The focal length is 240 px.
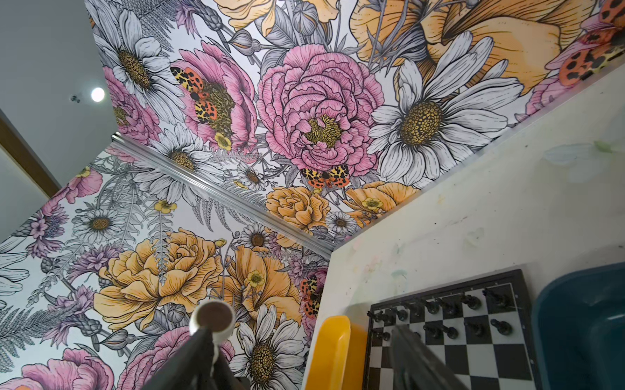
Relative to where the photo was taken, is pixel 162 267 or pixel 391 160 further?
pixel 162 267

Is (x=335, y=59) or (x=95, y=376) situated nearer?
(x=335, y=59)

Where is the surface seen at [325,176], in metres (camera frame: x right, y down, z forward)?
(0.038, -0.052, 0.745)

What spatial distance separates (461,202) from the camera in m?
0.503

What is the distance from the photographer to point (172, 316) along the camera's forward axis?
704 millimetres

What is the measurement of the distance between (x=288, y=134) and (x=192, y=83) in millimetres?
286

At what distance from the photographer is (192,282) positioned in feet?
2.522

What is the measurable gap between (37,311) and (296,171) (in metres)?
0.793

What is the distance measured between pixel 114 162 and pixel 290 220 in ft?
2.248

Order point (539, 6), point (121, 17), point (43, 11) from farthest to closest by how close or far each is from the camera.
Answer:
point (43, 11) > point (121, 17) > point (539, 6)

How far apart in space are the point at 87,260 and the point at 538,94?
1165mm

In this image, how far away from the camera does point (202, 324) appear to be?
0.102 m

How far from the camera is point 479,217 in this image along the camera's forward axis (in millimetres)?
447

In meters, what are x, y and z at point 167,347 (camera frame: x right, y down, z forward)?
(-0.436, 0.427, 0.666)

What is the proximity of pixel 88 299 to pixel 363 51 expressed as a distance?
934 millimetres

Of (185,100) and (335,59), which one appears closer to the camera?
(335,59)

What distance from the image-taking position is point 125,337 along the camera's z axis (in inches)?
24.94

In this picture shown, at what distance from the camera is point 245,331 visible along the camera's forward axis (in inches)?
30.30

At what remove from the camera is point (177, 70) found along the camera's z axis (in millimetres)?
612

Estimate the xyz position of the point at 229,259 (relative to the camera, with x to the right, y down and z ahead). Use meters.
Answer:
(-0.314, 0.226, 0.855)

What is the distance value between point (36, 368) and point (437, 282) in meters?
0.966

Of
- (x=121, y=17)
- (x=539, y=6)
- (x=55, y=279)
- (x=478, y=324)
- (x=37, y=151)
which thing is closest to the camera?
(x=478, y=324)

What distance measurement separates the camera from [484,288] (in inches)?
14.05
